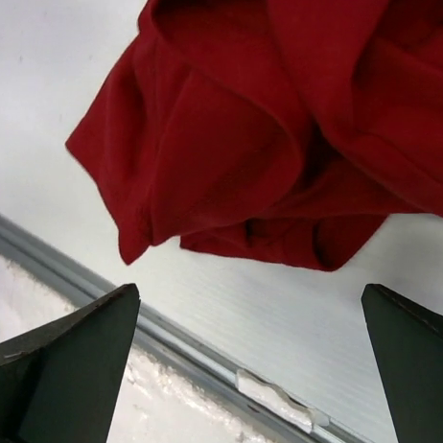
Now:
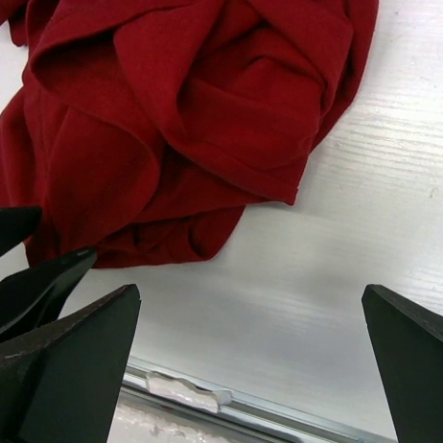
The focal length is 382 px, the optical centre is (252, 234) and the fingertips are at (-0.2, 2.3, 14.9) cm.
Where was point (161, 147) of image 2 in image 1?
[309, 134]
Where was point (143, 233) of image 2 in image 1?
[258, 225]
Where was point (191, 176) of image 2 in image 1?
[337, 173]
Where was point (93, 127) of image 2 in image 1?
[220, 99]
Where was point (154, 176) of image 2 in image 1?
[293, 172]
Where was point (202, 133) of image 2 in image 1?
[374, 123]
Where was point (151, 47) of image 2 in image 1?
out of view
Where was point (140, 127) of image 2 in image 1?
[284, 105]
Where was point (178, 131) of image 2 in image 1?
[343, 120]
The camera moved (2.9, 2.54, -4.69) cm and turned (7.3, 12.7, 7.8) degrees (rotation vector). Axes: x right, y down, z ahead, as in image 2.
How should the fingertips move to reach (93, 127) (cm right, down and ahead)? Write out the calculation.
In image 1: (220, 99)
Lens distortion: small
Without the rotation = (220, 99) rotated by (-7.3, -12.7, -7.8) degrees = (119, 158)
Disparity in y = 158 - 127 = 31 px
Pixels from centre = 158 - 234 = -76 px
Depth = (focal length × move down - pixels from centre × move ahead) / disparity = (382 × 2.54 - (-76) × (-4.69)) / 31 = (970.28 - 356.44) / 31 = 613.84 / 31 = 19.8 cm
Right of the camera = (x - centre x) × depth / focal length = (93 - 252) × 19.8 / 382 = -8.2 cm
Down from the camera = (y - centre y) × depth / focal length = (127 - 234) × 19.8 / 382 = -5.5 cm
Offset = (right, down, depth) - fingertips = (-8.2, -5.5, 19.8) - (-0.2, 2.3, 14.9) = (-8.0, -7.8, 4.9) cm
Between the fingers? no
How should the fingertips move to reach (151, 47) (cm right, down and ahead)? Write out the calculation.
In image 1: out of view, so can't triangulate
Depth by eye ≈ 18.1 cm
Right of the camera = (x - centre x) × depth / focal length = (151 - 252) × 18.1 / 382 = -4.8 cm
Down from the camera = (y - centre y) × depth / focal length = (47 - 234) × 18.1 / 382 = -8.9 cm
Offset = (right, down, depth) - fingertips = (-4.8, -8.9, 18.1) - (-0.2, 2.3, 14.9) = (-4.6, -11.2, 3.2) cm
Between the fingers? no
